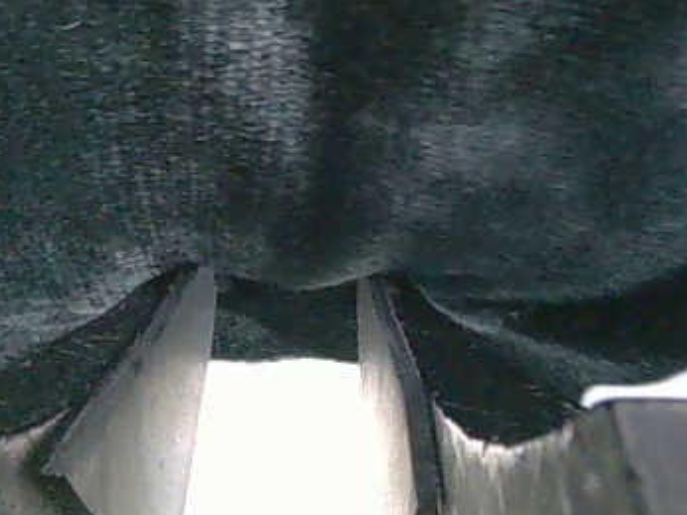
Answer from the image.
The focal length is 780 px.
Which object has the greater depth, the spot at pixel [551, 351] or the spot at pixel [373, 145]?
spot at pixel [551, 351]
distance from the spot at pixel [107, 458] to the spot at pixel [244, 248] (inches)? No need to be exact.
2
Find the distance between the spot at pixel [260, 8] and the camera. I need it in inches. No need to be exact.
4
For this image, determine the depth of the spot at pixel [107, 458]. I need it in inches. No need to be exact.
3
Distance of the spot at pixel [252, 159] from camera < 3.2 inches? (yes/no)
No.
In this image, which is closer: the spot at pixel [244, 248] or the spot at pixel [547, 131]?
spot at pixel [547, 131]
